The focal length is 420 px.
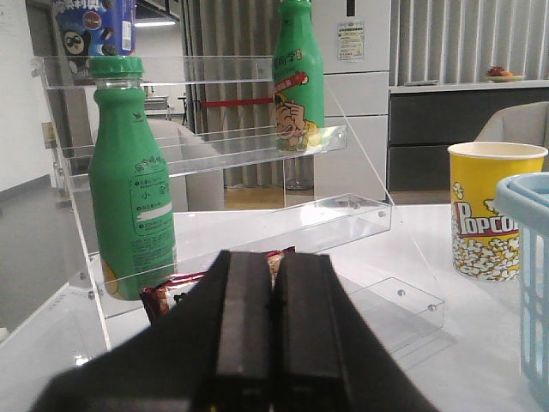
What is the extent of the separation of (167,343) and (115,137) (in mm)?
297

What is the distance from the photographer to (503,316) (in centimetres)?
50.2

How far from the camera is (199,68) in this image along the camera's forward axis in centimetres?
51.3

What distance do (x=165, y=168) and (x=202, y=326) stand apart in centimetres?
29.8

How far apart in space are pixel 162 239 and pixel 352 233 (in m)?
0.221

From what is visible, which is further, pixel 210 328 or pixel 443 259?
pixel 443 259

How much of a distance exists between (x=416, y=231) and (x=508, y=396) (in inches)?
16.47

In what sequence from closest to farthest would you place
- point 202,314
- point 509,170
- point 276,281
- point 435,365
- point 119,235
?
point 202,314, point 276,281, point 119,235, point 435,365, point 509,170

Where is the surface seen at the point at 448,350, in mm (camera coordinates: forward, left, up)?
(446, -181, -169)

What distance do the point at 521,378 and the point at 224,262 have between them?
1.352ft

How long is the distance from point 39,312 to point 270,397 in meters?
0.573

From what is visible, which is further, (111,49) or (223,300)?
(111,49)

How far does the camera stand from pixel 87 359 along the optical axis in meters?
0.448

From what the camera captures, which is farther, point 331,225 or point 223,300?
point 331,225

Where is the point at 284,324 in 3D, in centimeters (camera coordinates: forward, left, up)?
(8.2, -0.2, -2.6)

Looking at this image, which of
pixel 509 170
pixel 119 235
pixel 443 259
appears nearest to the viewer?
pixel 119 235

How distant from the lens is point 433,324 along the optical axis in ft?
1.611

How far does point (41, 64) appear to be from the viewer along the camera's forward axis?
401mm

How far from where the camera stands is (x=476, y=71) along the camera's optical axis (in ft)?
9.624

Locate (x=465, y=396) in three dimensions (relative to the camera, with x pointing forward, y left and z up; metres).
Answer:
(0.380, -0.169, -0.185)

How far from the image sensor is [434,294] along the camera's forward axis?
556 mm

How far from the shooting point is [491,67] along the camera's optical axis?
9.545ft

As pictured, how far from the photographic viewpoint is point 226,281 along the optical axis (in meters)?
0.097
